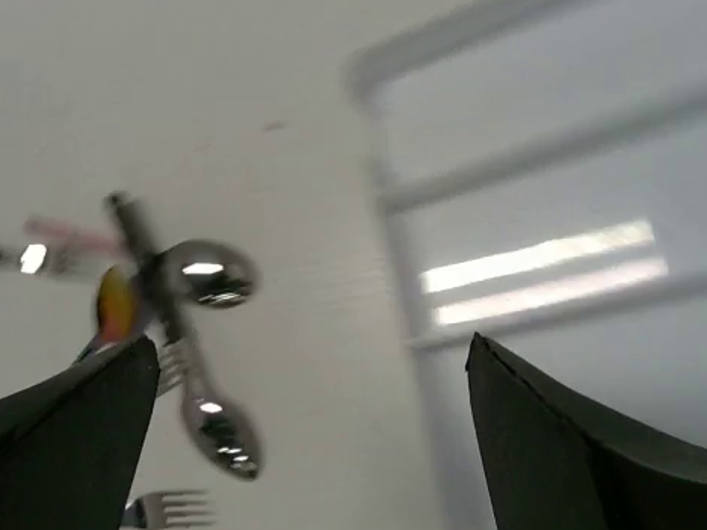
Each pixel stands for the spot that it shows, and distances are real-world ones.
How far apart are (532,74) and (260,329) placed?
213mm

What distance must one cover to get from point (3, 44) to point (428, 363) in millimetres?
446

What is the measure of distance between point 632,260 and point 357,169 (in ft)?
0.511

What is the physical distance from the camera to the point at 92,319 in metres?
0.421

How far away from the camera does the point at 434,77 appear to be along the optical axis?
33.7 centimetres

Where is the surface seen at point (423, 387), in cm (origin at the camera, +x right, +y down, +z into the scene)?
(3.8, 6.6, 32.1)

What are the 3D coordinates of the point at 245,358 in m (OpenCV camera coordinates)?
(-0.068, 0.059, 0.369)

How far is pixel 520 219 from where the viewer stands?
310mm

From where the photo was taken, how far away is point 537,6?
0.319m

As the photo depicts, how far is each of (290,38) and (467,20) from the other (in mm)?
114

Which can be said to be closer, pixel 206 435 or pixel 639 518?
pixel 639 518

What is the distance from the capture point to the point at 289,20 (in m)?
0.382

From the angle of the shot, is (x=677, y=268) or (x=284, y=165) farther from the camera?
(x=284, y=165)

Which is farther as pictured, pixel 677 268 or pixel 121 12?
pixel 121 12

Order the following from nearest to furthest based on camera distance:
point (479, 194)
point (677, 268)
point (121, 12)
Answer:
point (677, 268) < point (479, 194) < point (121, 12)

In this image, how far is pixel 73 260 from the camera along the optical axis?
434mm

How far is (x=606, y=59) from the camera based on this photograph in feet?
0.988

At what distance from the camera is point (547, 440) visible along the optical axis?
95mm

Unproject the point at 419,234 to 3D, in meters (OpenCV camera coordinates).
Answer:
(0.036, -0.017, 0.331)

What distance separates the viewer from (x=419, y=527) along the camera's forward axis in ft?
1.031

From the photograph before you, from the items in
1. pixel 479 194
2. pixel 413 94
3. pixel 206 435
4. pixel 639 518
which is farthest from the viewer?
pixel 206 435

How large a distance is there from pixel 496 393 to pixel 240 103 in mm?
316

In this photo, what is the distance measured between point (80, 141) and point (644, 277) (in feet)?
1.292
